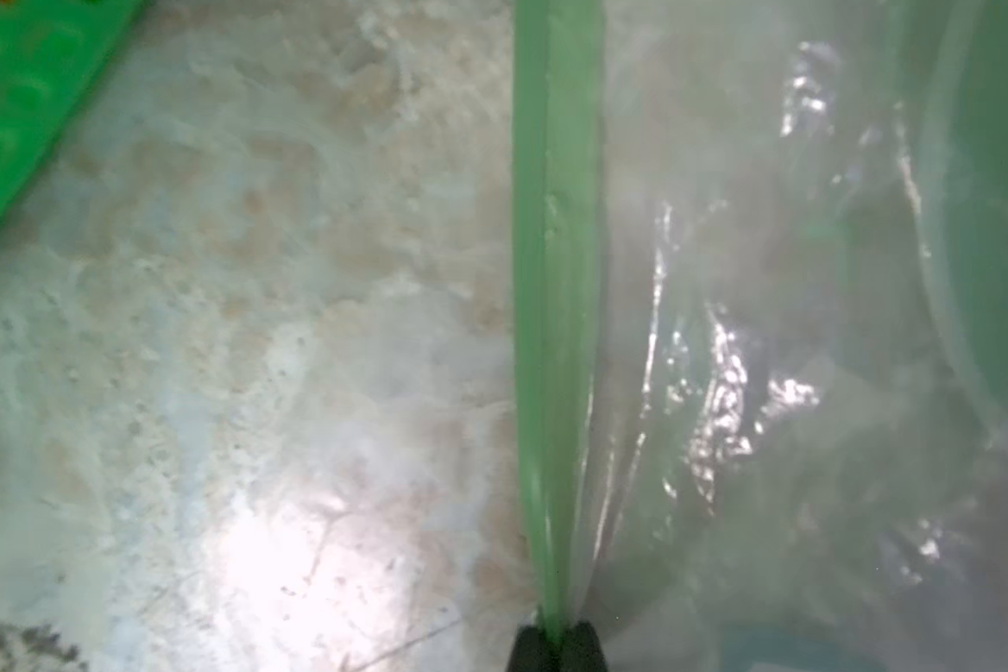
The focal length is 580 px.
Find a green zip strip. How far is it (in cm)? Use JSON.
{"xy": [568, 177], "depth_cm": 9.4}
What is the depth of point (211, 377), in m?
0.095
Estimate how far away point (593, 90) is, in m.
0.093
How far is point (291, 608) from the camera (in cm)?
10.0
